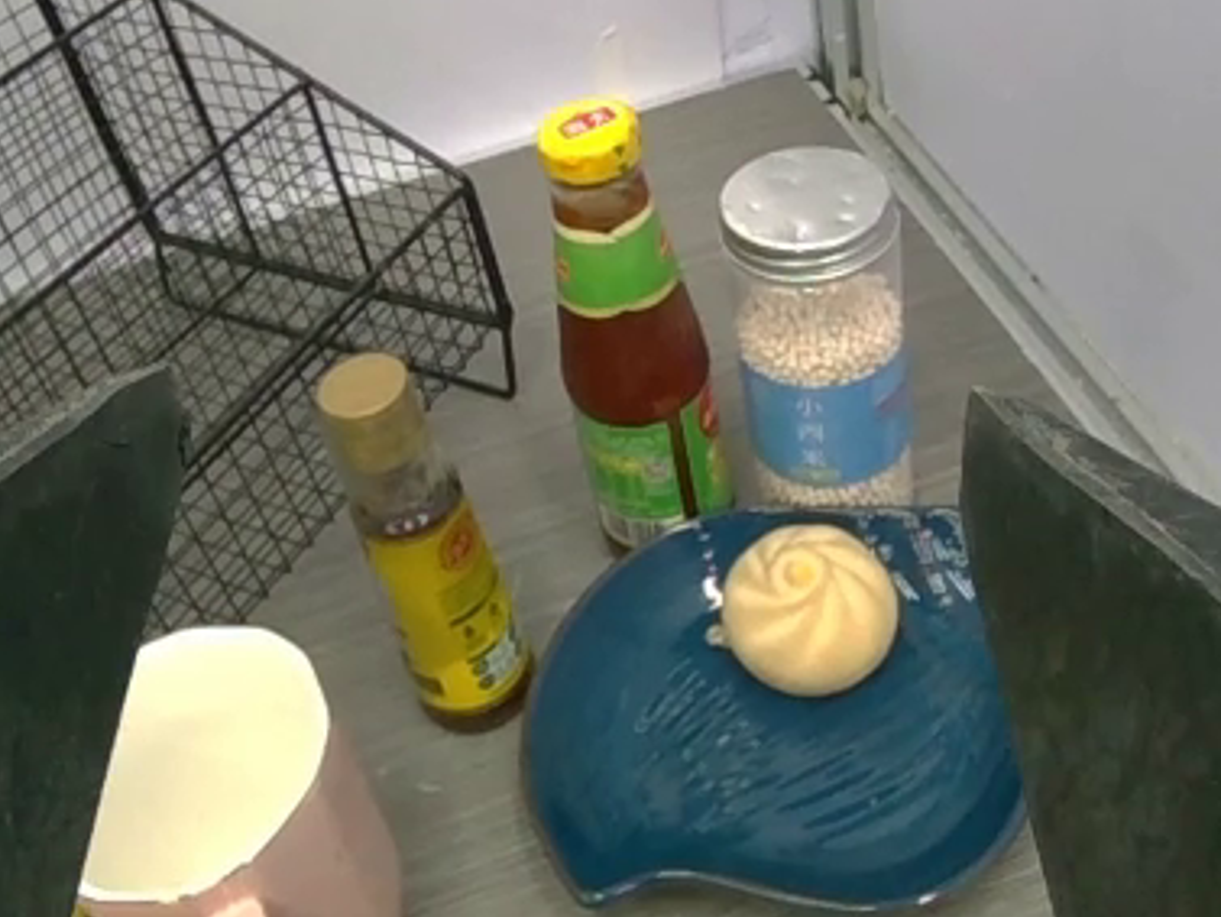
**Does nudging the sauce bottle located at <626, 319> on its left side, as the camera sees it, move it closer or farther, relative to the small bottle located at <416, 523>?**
farther

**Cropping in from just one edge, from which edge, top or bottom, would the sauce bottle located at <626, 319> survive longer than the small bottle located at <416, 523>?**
bottom

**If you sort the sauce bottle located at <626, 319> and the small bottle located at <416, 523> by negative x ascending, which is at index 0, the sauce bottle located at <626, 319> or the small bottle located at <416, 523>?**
the sauce bottle

